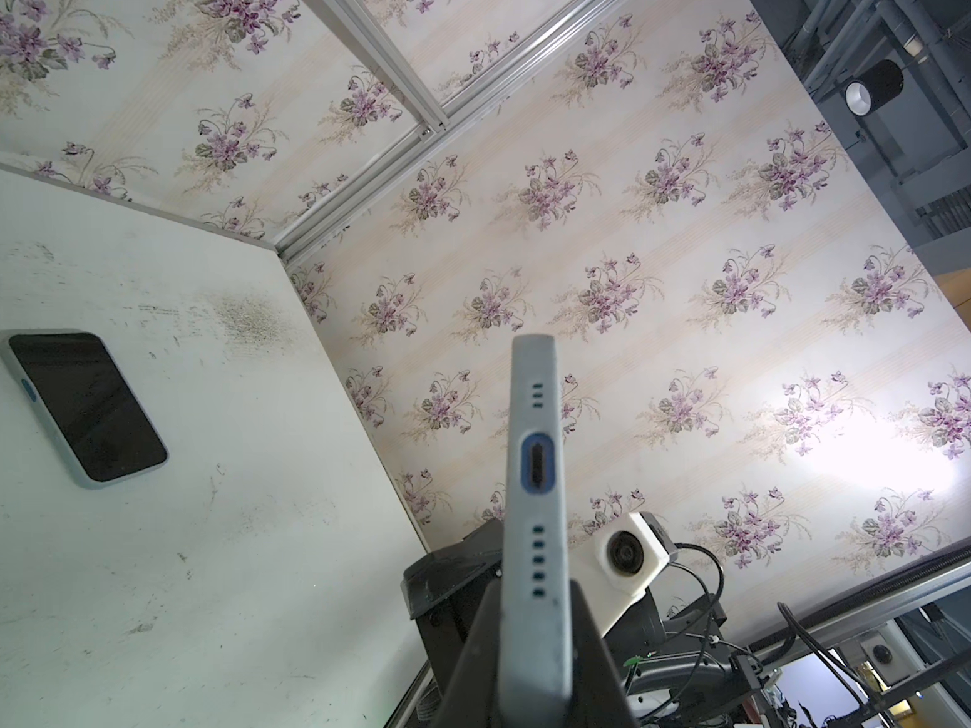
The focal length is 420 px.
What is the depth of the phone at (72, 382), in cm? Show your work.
Actual size ≈ 15.2 cm
Edges: (41, 331), (129, 477)
Size in pixels = √((129 - 41)² + (477 - 331)²) = 170 px
Depth = focal length · actual size / size in pixels = 420 · 15.2 / 170 = 37.6 cm
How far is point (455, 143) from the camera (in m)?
0.809
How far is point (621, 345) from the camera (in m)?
0.770
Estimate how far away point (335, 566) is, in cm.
56.3
